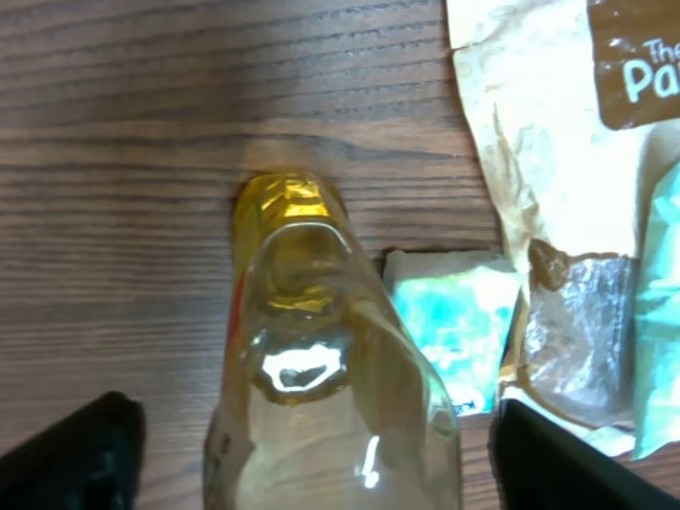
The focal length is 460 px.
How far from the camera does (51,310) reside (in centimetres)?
18.6

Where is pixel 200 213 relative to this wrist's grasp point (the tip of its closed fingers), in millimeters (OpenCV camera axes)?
(-49, -51, 85)

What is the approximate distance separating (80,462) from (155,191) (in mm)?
122

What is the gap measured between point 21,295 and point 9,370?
1.57 inches

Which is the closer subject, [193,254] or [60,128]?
[60,128]

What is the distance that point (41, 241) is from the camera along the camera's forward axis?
17.4 cm

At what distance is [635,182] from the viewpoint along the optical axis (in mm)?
165

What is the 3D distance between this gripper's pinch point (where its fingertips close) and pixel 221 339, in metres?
0.119

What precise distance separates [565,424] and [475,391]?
0.161ft

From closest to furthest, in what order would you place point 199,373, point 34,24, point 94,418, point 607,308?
point 94,418 → point 34,24 → point 607,308 → point 199,373

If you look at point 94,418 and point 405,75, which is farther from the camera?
point 405,75

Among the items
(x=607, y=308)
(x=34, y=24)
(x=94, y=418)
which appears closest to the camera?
(x=94, y=418)

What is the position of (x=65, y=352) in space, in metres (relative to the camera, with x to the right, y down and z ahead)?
(-0.121, 0.043, 0.195)

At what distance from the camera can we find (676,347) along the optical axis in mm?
172

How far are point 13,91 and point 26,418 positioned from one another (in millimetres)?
147

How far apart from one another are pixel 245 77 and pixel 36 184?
8.9 centimetres

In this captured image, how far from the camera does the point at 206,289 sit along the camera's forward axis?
194 mm

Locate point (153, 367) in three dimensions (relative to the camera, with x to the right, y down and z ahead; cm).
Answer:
(-8.5, 5.1, 20.5)

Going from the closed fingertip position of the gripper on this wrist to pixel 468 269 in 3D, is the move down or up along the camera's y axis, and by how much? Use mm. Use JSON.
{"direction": "up", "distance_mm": 28}

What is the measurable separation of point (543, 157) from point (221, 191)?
0.389ft

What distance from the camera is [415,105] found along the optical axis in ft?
0.583

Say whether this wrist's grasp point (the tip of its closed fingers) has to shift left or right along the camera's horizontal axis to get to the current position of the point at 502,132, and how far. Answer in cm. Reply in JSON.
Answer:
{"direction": "right", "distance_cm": 6.4}

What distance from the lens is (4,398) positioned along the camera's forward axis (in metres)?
0.199

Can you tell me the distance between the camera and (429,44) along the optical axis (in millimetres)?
170

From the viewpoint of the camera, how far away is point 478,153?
0.189 m

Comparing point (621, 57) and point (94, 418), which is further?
point (621, 57)

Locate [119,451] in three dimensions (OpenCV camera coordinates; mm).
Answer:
(-43, 38, 86)
